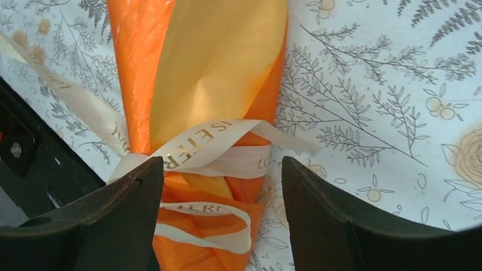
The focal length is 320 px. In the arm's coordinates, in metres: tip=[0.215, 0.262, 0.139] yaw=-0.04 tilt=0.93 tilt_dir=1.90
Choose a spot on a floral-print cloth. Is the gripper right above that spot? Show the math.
Floral-print cloth: pixel (382, 83)
Going straight down, the gripper lands at: (288, 143)
Error right in the image ≈ 0.068 m
Error up in the image ≈ 0.046 m
Image right, in the arm's axes = (cos(yaw), sin(yaw)) = (cos(-0.04), sin(-0.04)) = (0.999, -0.040)
Image up, in the arm's axes = (-sin(yaw), cos(yaw)) = (0.040, 0.999)
Move = error right × image right + error up × image up = 0.068 × (0.999, -0.040) + 0.046 × (0.040, 0.999) = (0.070, 0.043) m
Target = tip + move = (0.215, 0.262) + (0.070, 0.043) = (0.285, 0.305) m
Length of the move = √(0.070² + 0.043²) = 0.082 m
Lined up (within 0.02 m)? 0.082 ≥ 0.02, so no
